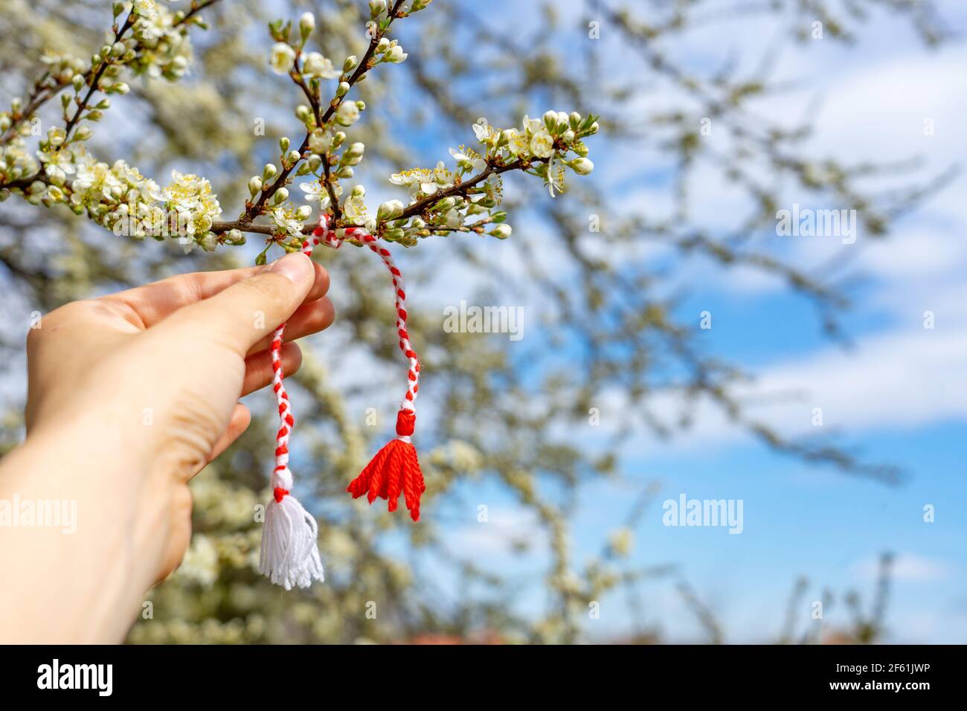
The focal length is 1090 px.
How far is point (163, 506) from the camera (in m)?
0.333
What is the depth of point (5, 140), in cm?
35.0
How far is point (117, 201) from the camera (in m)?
0.351
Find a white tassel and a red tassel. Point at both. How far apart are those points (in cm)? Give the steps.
White tassel: at (289, 543), depth ≈ 36.7 cm
Red tassel: at (393, 470), depth ≈ 38.3 cm
Difference in the image plane ≈ 4.1 cm
Depth difference = 38.3 − 36.7 = 1.6 cm
Straight-line distance = √(difference in the image plane² + depth difference²) = √(4.1² + 1.6²) = 4.4 cm
